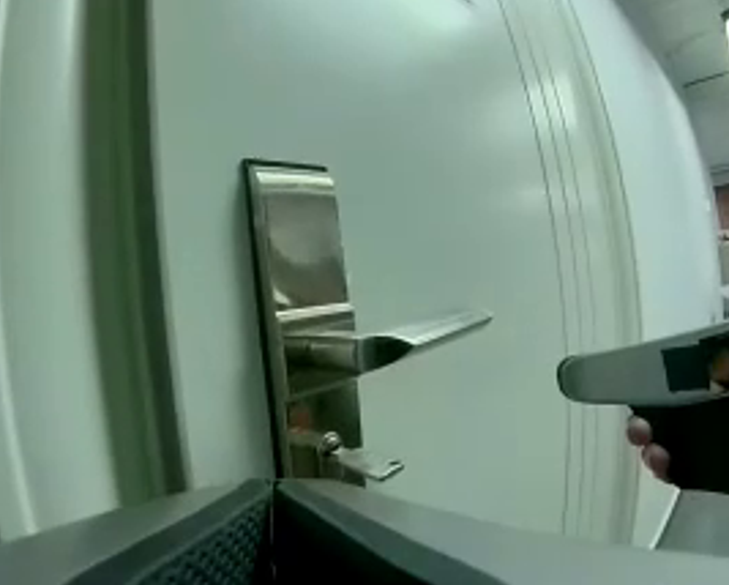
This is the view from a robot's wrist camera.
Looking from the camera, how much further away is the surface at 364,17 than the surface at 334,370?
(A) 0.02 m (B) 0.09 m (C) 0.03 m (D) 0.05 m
(B)
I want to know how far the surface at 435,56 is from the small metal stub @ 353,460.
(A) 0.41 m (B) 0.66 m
(A)
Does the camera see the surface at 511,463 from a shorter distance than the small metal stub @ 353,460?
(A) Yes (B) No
(B)
